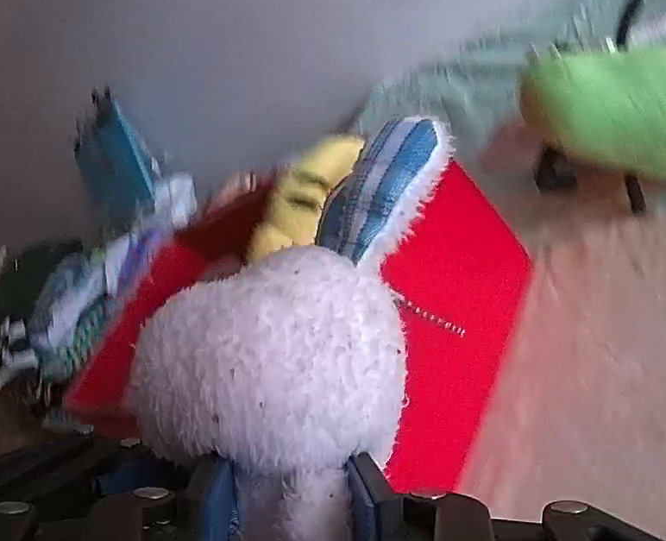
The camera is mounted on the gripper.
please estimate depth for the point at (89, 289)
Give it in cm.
The depth is 102.4 centimeters.

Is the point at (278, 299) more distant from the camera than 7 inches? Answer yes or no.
No

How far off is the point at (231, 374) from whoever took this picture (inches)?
The camera is 5.1 inches from the point at (231, 374).

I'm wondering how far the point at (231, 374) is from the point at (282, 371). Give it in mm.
Somewhere around 11 millimeters.

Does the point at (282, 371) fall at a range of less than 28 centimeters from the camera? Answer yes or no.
Yes

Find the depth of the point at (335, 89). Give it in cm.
It's 87.8 centimeters away.

